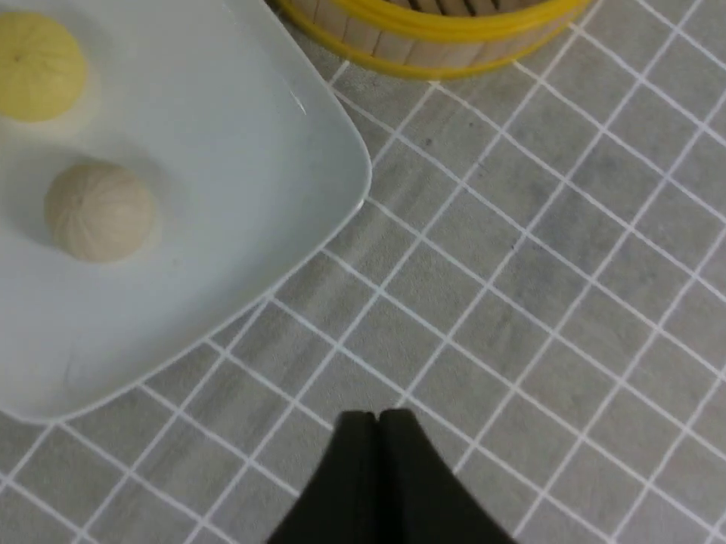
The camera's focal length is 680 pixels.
Tell me the distance between pixel column 650, row 322 and pixel column 600, row 60.
A: 15.9 cm B: 7.3 cm C: 34.9 cm D: 3.3 cm
A: 15.9 cm

For the log: distance between pixel column 42, row 365 and pixel column 27, row 208?
A: 15.5 cm B: 8.4 cm
B: 8.4 cm

how far pixel column 13, row 464 from pixel column 97, row 244
A: 4.2 cm B: 2.4 cm C: 7.3 cm D: 12.7 cm
D: 12.7 cm

what depth is pixel column 97, row 244 at
A: 20.4 cm B: 57.0 cm C: 34.1 cm
C: 34.1 cm

What's the distance to pixel column 13, row 464 from the camera position?
A: 72.6 cm B: 35.6 cm
B: 35.6 cm

depth of pixel column 650, row 322
A: 40.8 cm B: 23.7 cm
A: 40.8 cm

Has pixel column 42, row 365 got more than 14 cm of space between it and the camera?
A: Yes B: No
A: Yes

